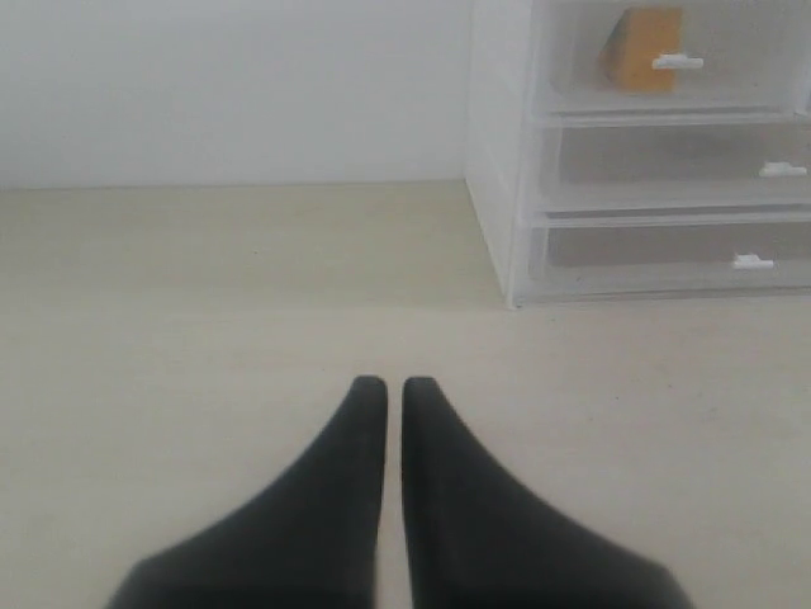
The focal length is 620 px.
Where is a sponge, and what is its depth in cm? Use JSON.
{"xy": [645, 48], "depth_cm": 39.6}
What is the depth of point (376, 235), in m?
0.589
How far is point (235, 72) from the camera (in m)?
0.615
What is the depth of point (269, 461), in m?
0.358
